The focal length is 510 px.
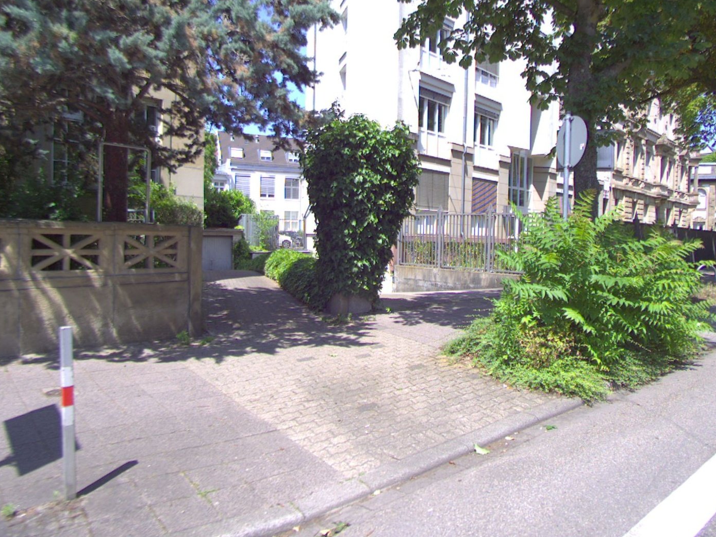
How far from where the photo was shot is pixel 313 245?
893 centimetres

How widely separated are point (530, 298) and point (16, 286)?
5.52 metres

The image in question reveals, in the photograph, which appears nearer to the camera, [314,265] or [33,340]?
[33,340]

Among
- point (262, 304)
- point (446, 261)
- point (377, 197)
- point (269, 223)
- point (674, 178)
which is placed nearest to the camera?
point (377, 197)

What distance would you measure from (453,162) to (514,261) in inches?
613

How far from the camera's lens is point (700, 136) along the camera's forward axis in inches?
829

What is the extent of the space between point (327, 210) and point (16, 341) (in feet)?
14.9

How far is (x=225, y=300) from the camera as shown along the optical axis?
981cm

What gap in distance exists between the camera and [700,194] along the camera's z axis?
151 feet

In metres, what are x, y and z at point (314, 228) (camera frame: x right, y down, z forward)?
(-0.74, -0.66, 8.72)

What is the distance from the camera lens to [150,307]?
6295mm

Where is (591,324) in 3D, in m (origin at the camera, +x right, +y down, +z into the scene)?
(2.55, 0.58, 5.61)

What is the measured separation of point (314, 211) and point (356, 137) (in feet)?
4.99

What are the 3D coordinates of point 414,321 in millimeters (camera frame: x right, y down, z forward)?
(908, 813, 8244)

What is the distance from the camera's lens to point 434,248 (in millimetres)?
17419

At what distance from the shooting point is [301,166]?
8.05 m

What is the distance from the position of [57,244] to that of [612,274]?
6.15 meters

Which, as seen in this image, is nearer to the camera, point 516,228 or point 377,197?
point 377,197

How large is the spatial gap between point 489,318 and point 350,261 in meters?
2.54

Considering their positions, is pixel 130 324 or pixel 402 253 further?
pixel 402 253

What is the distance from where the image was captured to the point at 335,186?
791 cm

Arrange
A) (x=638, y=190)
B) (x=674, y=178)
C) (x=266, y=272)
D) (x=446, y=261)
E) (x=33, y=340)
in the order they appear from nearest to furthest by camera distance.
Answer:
(x=33, y=340) < (x=266, y=272) < (x=446, y=261) < (x=638, y=190) < (x=674, y=178)

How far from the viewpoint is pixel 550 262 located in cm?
567
